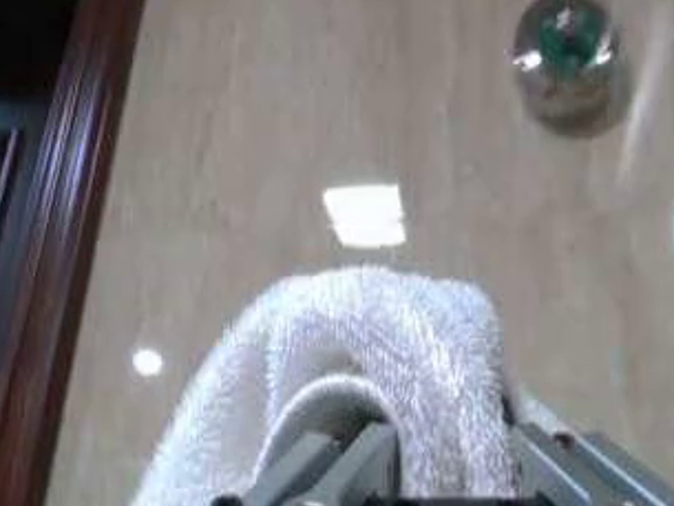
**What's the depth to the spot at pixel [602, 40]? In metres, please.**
0.532 metres.

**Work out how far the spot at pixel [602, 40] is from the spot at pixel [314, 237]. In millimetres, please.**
250 millimetres.

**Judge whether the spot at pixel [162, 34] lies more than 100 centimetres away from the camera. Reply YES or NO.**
NO.

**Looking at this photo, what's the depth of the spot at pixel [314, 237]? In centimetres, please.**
56.7 centimetres.

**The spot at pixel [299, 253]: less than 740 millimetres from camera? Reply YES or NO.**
YES.

